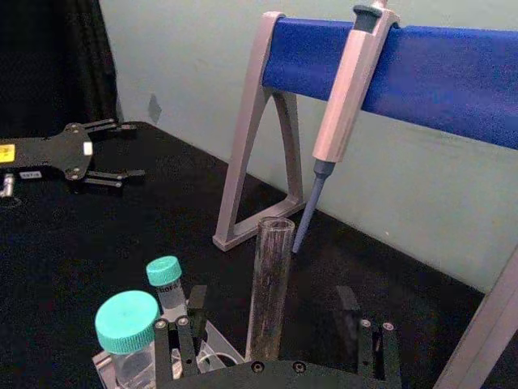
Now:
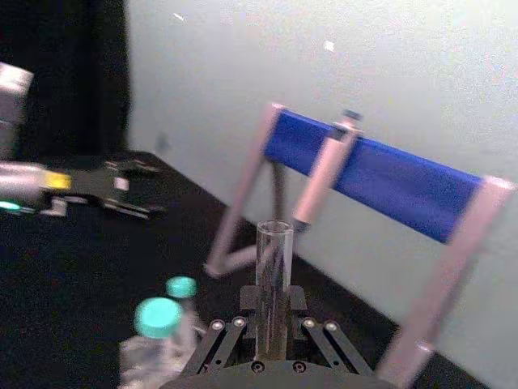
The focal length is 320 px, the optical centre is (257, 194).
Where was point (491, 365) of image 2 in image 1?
out of view
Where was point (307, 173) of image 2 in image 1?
[322, 96]
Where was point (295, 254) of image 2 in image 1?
[317, 211]
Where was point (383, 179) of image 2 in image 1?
[439, 80]
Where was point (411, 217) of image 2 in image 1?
[492, 129]
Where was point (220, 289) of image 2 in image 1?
[230, 263]
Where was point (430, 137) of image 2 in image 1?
[498, 19]
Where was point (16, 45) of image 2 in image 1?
out of view
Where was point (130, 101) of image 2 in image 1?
[112, 65]
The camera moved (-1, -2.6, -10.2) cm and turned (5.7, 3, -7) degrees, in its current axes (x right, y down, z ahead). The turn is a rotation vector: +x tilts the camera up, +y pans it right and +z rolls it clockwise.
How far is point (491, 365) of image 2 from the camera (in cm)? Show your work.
Same point in image 1: out of view, so can't triangulate
Depth by eye ≈ 40.3 cm
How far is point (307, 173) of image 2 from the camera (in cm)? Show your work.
Same point in image 1: (322, 96)
Lens distortion: small
Corrected for the turn = (322, 96) rotated by (-5.7, -3, 7) degrees = (313, 138)
Shift in y = 138 - 173 = -35 px
Pixels from centre = 138 - 194 = -56 px
Depth = (focal length × move down - pixels from centre × move ahead) / shift = (320 × (-2.6) - (-56) × (-10.2)) / (-35) = (-832 - 571.2) / (-35) = -1403.2 / (-35) = 40.1 cm
